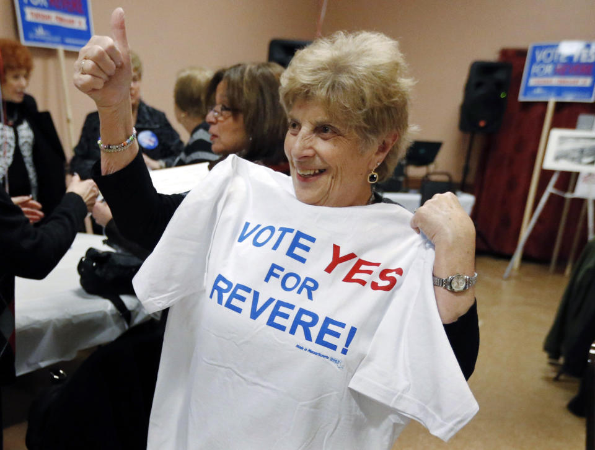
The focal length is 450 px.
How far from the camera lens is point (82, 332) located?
5.24 feet

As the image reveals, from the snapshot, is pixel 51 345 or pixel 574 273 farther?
pixel 574 273

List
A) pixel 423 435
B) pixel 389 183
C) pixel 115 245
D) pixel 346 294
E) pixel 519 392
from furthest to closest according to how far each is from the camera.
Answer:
pixel 389 183 > pixel 519 392 > pixel 423 435 > pixel 115 245 > pixel 346 294

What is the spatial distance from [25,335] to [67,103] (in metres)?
2.41

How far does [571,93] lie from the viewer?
14.5 feet

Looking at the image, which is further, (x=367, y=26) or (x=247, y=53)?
(x=247, y=53)

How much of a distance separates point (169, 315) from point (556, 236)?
5132mm

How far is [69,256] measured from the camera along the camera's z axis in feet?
6.53

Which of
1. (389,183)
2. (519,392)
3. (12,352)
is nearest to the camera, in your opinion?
(12,352)

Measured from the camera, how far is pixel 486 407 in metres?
2.42

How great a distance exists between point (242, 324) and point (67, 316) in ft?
3.21

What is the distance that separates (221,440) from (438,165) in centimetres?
511

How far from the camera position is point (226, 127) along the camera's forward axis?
1392 millimetres

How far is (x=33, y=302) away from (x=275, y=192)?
1107 millimetres

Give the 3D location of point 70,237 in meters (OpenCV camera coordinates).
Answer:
(-0.67, 0.04, 1.32)

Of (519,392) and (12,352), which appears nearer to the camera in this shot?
(12,352)

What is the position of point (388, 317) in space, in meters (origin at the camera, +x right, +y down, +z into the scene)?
(0.17, 0.17, 0.82)

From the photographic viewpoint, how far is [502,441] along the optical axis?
216 centimetres

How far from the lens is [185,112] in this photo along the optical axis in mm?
2455

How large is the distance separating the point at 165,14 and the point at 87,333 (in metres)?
2.91

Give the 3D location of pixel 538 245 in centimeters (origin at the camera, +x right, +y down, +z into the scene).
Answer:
(274, 24, 506)

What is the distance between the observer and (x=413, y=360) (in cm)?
79

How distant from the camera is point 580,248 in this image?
16.4 ft
